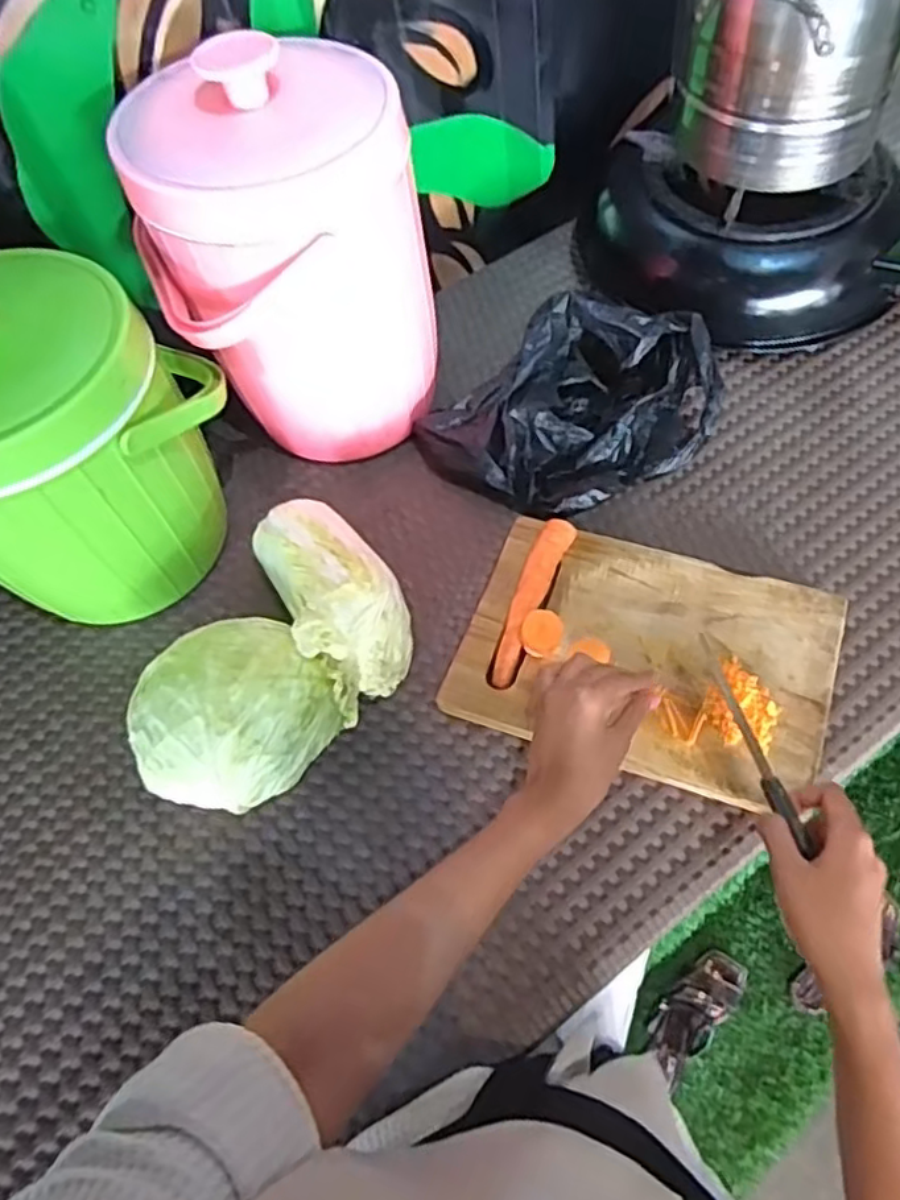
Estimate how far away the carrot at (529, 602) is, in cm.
67.7
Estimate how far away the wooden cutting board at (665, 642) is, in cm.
66.2
